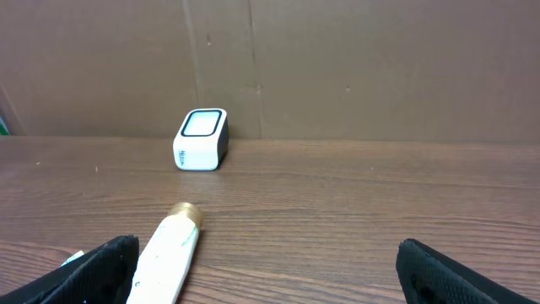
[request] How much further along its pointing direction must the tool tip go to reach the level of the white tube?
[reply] 153 millimetres.
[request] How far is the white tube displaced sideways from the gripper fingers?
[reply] 111 millimetres left.
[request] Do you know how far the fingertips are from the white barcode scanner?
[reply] 450 millimetres.
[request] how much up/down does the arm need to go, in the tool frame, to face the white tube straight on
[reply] 156 millimetres down.
